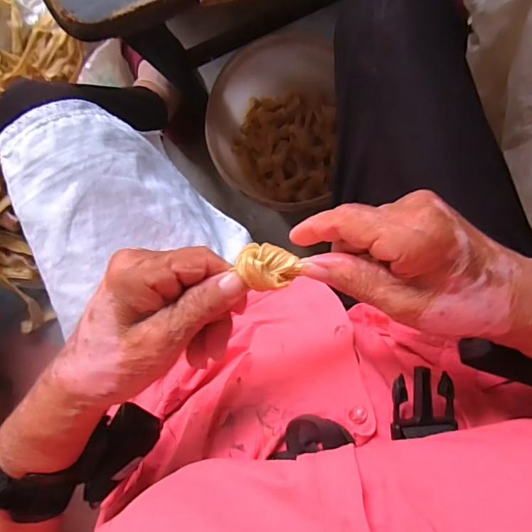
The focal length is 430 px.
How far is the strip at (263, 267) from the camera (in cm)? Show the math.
Endpoints: (233, 266), (301, 266)
Actual size ~ 3.8 cm
Apparent size = 301 - 233 = 68 px
Depth = focal length * actual size / apparent size = 430 * 3.8 / 68 = 24.0 cm
